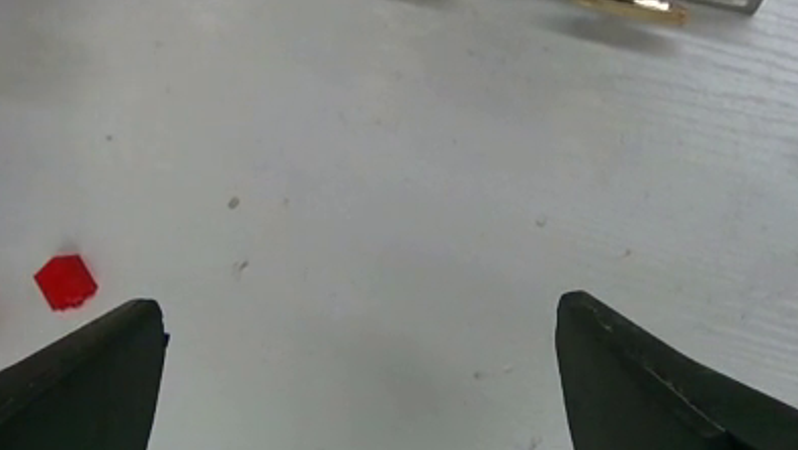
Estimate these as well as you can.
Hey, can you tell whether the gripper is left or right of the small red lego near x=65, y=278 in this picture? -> right
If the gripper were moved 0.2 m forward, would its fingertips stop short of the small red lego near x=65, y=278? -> no
